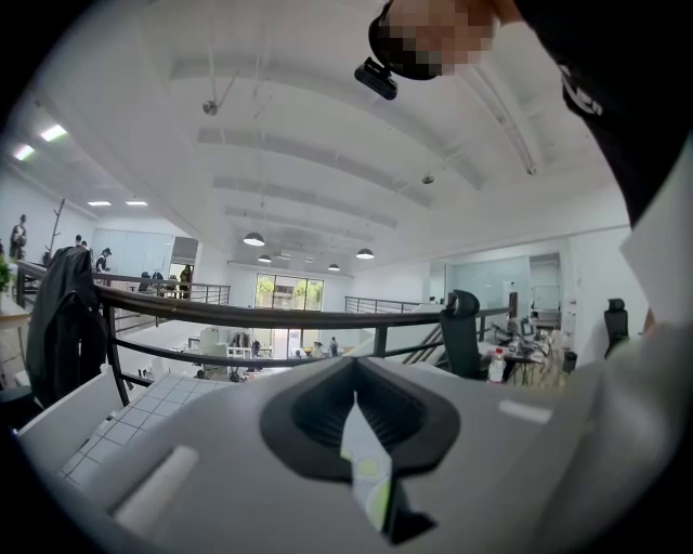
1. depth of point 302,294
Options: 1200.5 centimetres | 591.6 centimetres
591.6 centimetres
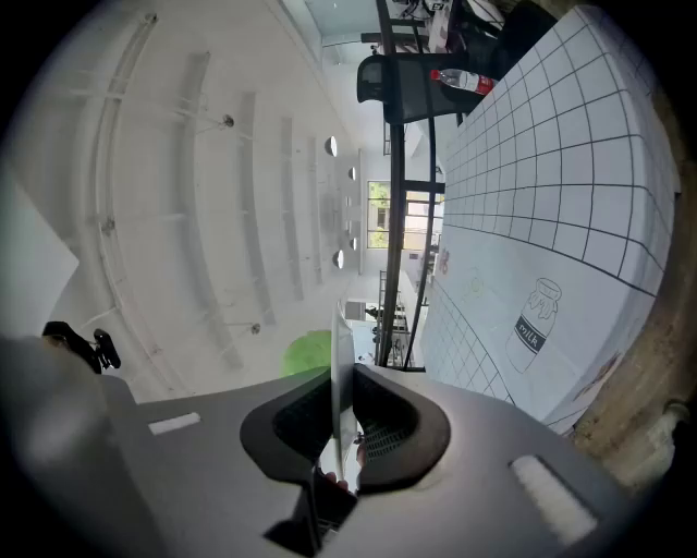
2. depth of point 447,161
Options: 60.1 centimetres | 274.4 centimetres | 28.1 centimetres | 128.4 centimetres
60.1 centimetres
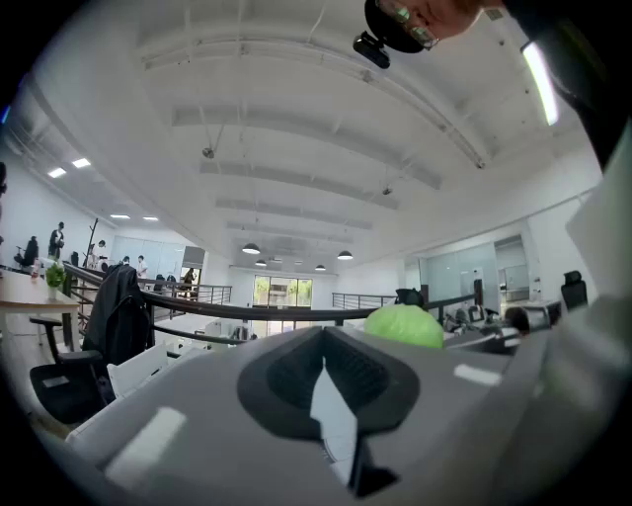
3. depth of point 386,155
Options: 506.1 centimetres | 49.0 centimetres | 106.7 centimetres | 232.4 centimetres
232.4 centimetres
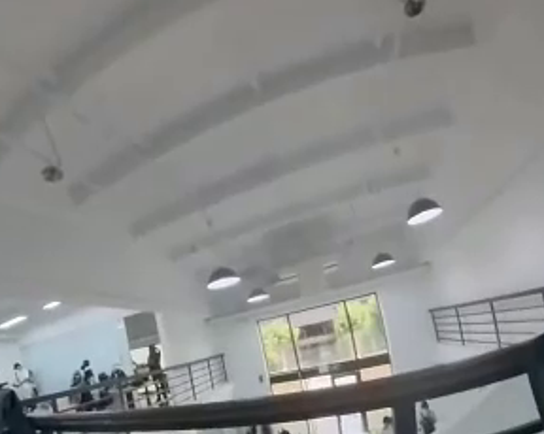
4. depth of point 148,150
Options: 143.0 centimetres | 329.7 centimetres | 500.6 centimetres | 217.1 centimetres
329.7 centimetres
